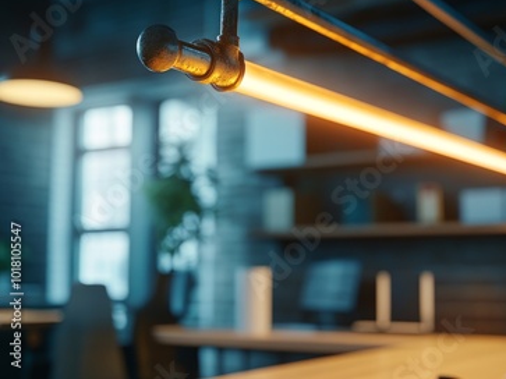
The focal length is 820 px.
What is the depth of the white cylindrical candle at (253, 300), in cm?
447.7
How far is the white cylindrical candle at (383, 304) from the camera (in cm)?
500.0
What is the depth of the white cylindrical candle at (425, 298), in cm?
486.3
